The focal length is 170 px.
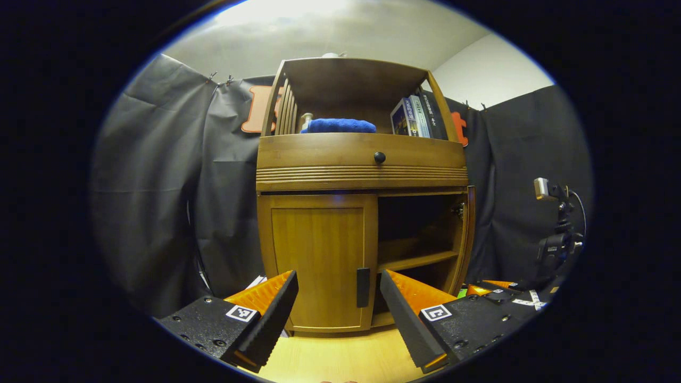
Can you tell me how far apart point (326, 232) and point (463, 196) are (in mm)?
367

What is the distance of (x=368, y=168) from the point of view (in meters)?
0.346

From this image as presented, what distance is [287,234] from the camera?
0.342 metres

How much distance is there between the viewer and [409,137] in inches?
14.11

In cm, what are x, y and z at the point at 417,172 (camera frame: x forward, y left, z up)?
(35.0, -17.2, 5.2)

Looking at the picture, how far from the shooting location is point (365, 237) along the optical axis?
14.10 inches

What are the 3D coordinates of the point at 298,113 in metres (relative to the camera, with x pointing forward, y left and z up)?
(0.722, 0.203, 0.439)

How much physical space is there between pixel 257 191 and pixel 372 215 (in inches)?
10.06

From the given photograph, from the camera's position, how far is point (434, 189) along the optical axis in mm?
360

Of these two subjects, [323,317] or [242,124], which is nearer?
[323,317]

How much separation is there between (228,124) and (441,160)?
90.2 cm

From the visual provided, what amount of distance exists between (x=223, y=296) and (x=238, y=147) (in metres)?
0.791

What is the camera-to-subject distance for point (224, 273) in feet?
1.764

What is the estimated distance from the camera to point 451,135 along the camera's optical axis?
38.7 centimetres

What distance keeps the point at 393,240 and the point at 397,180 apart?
1.188 ft

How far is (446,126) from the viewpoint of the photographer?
401 millimetres

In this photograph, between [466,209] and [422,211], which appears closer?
[466,209]

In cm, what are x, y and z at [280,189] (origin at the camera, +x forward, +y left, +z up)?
(33.1, 12.2, 0.8)

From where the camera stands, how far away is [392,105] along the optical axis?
0.698 m

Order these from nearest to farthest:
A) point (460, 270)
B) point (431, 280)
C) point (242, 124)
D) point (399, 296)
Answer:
point (399, 296) → point (460, 270) → point (431, 280) → point (242, 124)

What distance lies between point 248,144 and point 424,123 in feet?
2.395

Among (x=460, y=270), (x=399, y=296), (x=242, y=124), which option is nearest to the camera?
(x=399, y=296)

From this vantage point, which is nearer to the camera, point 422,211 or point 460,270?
point 460,270
